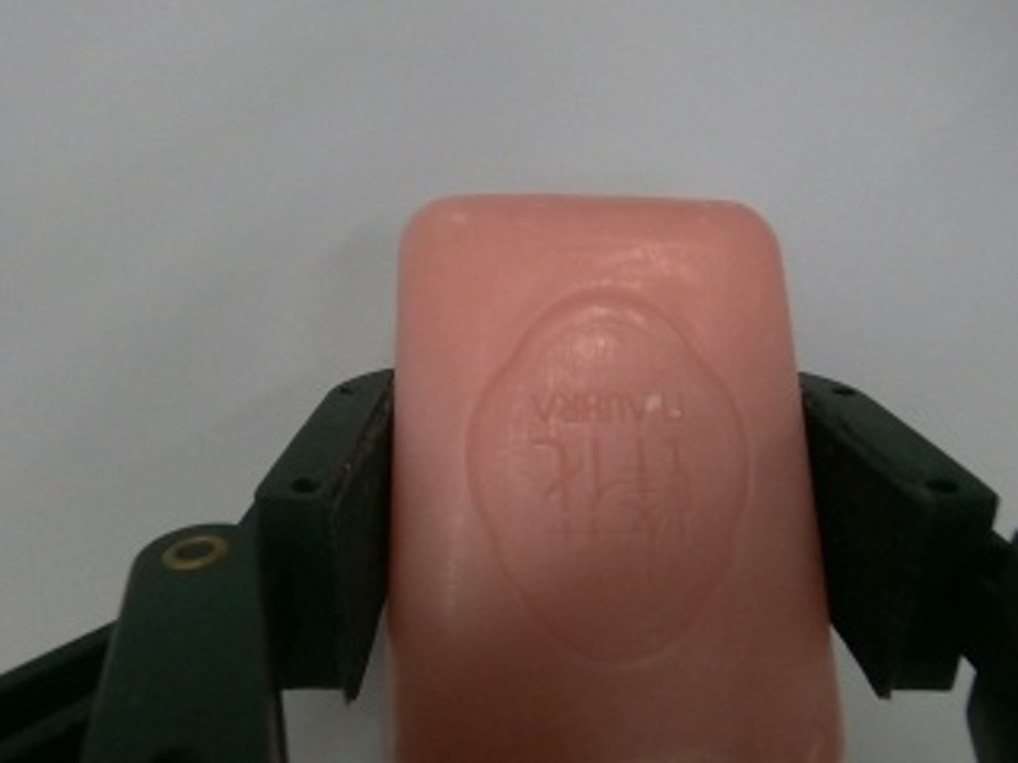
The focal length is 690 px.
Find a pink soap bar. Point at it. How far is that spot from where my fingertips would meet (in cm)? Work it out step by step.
Where the fingertips would meet: at (574, 427), depth ≈ 11.4 cm
Pink soap bar: at (612, 621), depth ≈ 7.5 cm
Ahead = object depth − fingertip depth = 7.5 − 11.4 = -3.9 cm
Right of the fingertips ≈ 0.1 cm
Down from the fingertips ≈ 1.8 cm
Total distance = √(ahead² + right² + down²) = √((-3.9)² + 0.1² + 1.8²) = 4.3 cm
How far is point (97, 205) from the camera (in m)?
0.119
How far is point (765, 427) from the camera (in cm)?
8.2
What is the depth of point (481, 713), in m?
0.072
